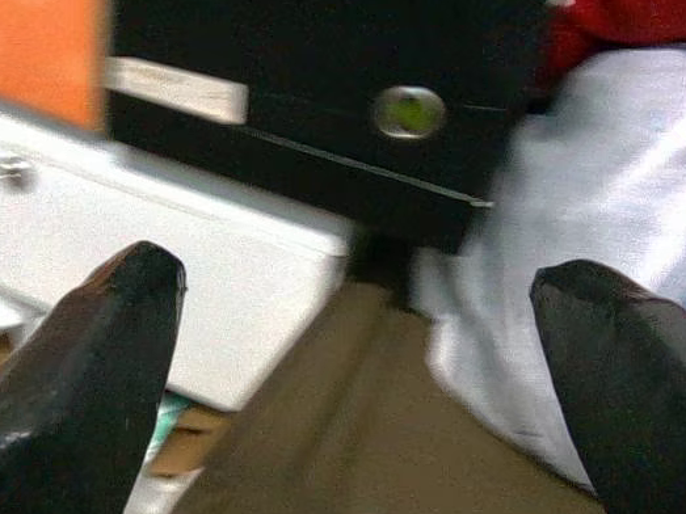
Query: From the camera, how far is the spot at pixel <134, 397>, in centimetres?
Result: Approximately 7.3 cm.
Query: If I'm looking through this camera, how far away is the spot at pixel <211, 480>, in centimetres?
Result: The camera is 18.1 cm from the spot at pixel <211, 480>.
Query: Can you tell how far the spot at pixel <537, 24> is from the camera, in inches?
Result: Looks like 8.6 in.
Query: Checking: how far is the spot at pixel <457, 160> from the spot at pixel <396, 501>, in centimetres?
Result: Straight line: 14.8 cm.
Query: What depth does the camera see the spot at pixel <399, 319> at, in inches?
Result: Looks like 12.3 in.
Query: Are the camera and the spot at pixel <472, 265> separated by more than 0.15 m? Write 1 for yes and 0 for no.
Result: 1
